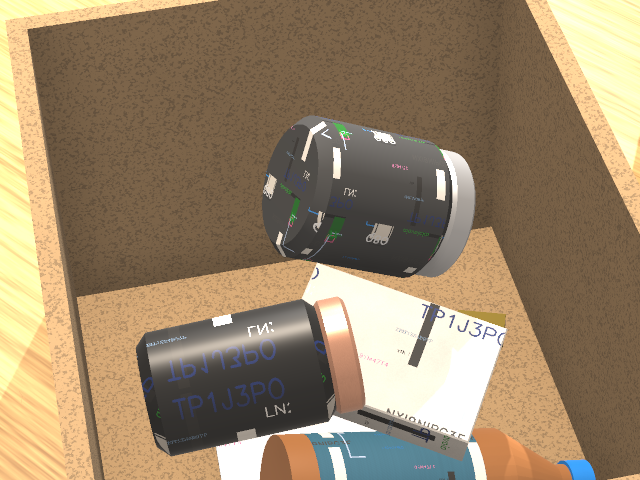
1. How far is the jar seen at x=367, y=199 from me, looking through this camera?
about 94.8 cm
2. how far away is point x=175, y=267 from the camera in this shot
about 115.3 cm
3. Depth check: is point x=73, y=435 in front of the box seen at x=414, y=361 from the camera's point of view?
yes
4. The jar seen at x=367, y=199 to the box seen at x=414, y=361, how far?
about 9.0 cm
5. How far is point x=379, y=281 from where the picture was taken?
about 115.4 cm
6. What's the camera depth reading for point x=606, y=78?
about 129.8 cm
